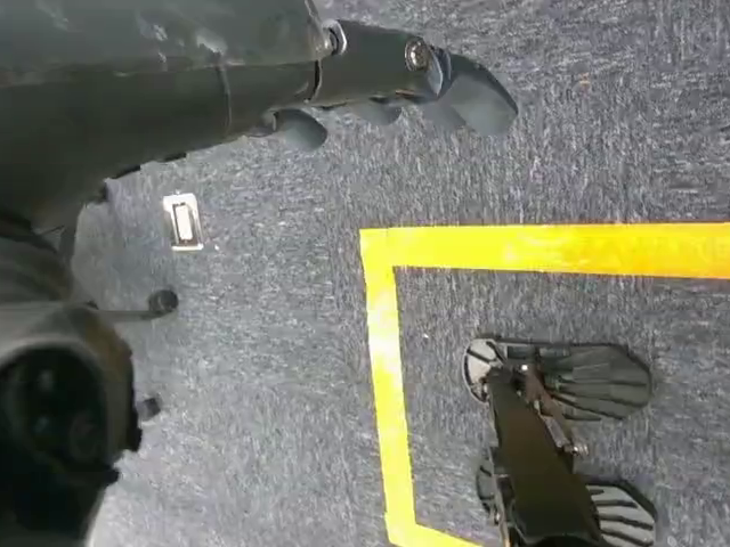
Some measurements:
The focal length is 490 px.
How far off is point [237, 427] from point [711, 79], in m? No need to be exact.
About 0.79 m.
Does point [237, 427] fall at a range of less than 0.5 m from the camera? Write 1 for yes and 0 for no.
0
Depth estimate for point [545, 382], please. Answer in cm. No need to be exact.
I'd estimate 50 cm.
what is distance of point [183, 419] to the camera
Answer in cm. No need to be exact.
That's 92 cm.
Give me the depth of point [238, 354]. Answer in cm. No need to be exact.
The camera is 80 cm from point [238, 354].
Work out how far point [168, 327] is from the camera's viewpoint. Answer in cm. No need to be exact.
The depth is 89 cm.
